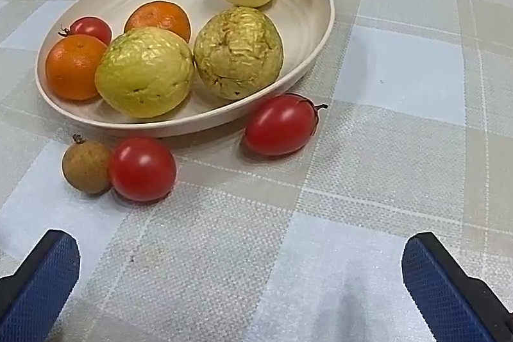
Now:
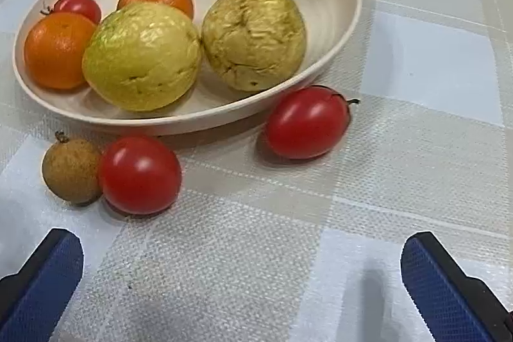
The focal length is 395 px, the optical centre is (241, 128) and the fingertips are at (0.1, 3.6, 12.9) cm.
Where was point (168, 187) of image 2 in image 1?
[165, 179]
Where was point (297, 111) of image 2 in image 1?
[271, 116]
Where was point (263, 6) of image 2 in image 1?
[243, 28]
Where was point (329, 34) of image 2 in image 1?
[308, 48]
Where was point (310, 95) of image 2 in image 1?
[283, 102]
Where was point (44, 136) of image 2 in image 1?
[63, 140]
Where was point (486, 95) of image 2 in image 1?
[452, 99]
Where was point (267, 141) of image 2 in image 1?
[247, 141]
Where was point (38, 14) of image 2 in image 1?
[56, 35]
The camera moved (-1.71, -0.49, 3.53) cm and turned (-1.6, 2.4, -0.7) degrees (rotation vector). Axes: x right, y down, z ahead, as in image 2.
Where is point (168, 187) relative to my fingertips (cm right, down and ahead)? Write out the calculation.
Same point in image 1: (165, 179)
Lens distortion: small
Without the rotation = (165, 179) rotated by (1.6, -2.4, 0.7) degrees = (147, 167)
Shift in x = 147 - 168 = -21 px
Pixels from centre = 147 - 241 = -94 px
Depth = (focal length * move right - pixels from centre * move ahead) / shift = (395 * (-1.71) - (-94) * 3.53) / (-21) = (-675.45 - (-331.82)) / (-21) = -343.63 / (-21) = 16.4 cm
Right of the camera = (x - centre x) * depth / focal length = (168 - 241) * 16.4 / 395 = -3.0 cm
Down from the camera = (y - centre y) * depth / focal length = (187 - 128) * 16.4 / 395 = 2.4 cm
Offset = (right, down, depth) - fingertips = (-3.0, 2.4, 16.4) - (0.1, 3.6, 12.9) = (-3.1, -1.2, 3.5) cm
Between the fingers? no
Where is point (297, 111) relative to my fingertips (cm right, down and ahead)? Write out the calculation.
Same point in image 1: (271, 116)
Lens distortion: small
Without the rotation = (271, 116) rotated by (1.6, -2.4, 0.7) degrees = (255, 105)
Shift in x = 255 - 297 = -42 px
Pixels from centre = 255 - 241 = 14 px
Depth = (focal length * move right - pixels from centre * move ahead) / shift = (395 * (-1.71) - 14 * 3.53) / (-42) = (-675.45 - 49.42) / (-42) = -724.87 / (-42) = 17.3 cm
Right of the camera = (x - centre x) * depth / focal length = (297 - 241) * 17.3 / 395 = 2.5 cm
Down from the camera = (y - centre y) * depth / focal length = (111 - 128) * 17.3 / 395 = -0.7 cm
Offset = (right, down, depth) - fingertips = (2.5, -0.7, 17.3) - (0.1, 3.6, 12.9) = (2.4, -4.3, 4.4) cm
Between the fingers? no
